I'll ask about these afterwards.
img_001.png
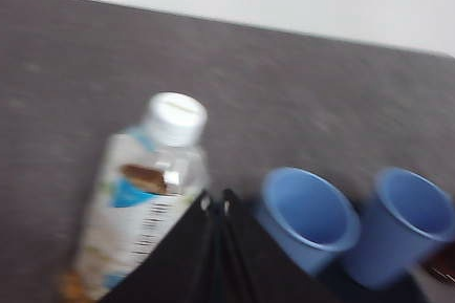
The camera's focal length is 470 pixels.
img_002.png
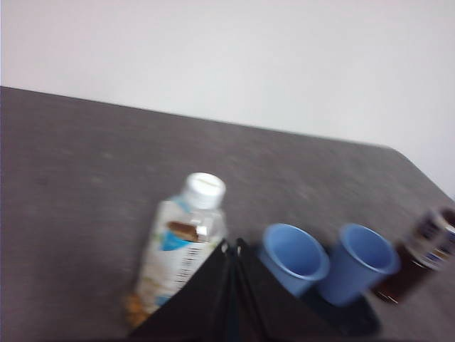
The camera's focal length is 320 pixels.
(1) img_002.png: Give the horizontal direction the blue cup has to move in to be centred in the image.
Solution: Left.
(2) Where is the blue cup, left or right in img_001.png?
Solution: Right.
